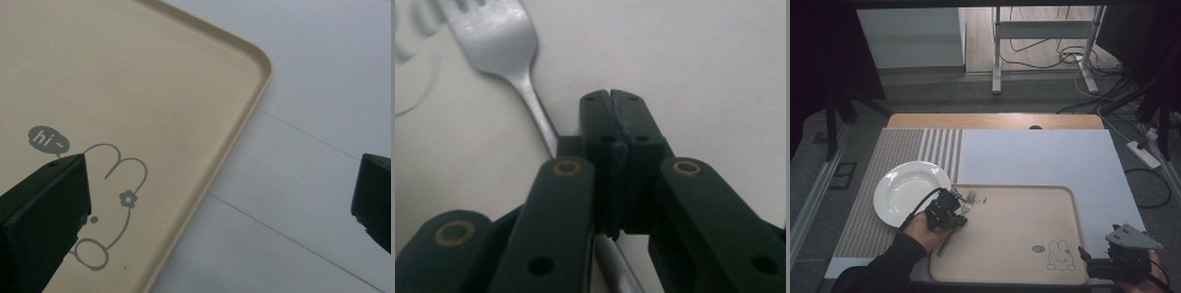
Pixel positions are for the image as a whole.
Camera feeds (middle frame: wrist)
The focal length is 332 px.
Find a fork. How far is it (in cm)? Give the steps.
Pixel: (505, 43)
Edges: (478, 69), (538, 39)
Apparent span = √((538 − 478)² + (69 − 39)²) = 67 px
Physical span ≈ 2.2 cm
Depth = focal length × physical span ÷ apparent span = 332 × 2.2 ÷ 67 = 10.9 cm
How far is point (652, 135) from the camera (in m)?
0.085
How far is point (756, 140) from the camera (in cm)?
12.1
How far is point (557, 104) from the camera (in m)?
0.111
